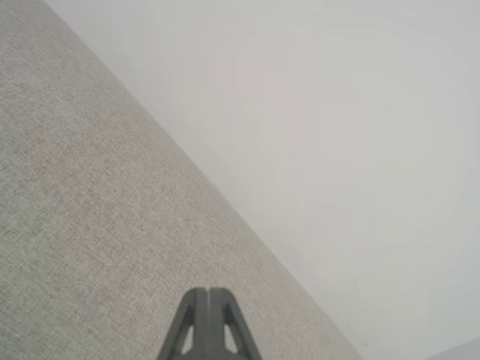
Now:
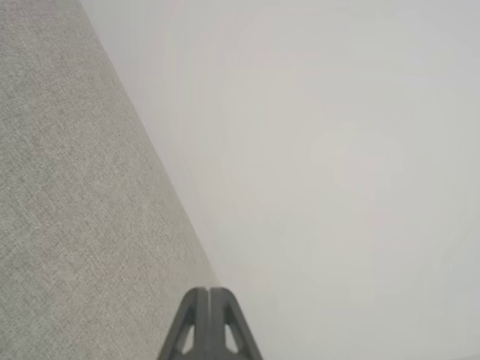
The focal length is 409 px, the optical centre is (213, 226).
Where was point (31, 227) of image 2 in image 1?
[105, 265]
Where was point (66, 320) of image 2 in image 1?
[154, 338]
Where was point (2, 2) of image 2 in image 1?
[34, 83]
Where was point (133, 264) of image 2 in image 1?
[203, 277]
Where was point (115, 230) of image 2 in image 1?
[179, 250]
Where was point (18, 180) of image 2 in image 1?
[84, 228]
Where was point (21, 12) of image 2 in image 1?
[51, 86]
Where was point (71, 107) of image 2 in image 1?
[113, 154]
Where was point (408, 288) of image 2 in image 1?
out of view
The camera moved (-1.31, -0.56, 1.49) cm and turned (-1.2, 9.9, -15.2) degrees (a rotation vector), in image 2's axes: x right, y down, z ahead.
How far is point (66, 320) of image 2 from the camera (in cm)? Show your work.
Same point in image 1: (154, 338)
Lens distortion: small
Without the rotation = (154, 338) rotated by (1.2, -9.9, 15.2) degrees = (53, 304)
Disparity in y = 304 - 320 = -16 px
Pixels from centre = 304 - 226 = 78 px
Depth = (focal length * move down - pixels from centre * move ahead) / disparity = (409 * (-0.56) - 78 * 1.49) / (-16) = (-229.04 - 116.22) / (-16) = -345.26 / (-16) = 21.6 cm
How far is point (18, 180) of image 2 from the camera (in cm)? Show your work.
Same point in image 1: (84, 228)
Lens distortion: small
Without the rotation = (84, 228) rotated by (1.2, -9.9, 15.2) degrees = (7, 173)
Disparity in x = 7 - 18 = -11 px
Pixels from centre = 7 - 213 = -206 px
Depth = (focal length * move right - pixels from centre * move ahead) / disparity = (409 * (-1.31) - (-206) * 1.49) / (-11) = (-535.79 - (-306.94)) / (-11) = -228.85 / (-11) = 20.8 cm
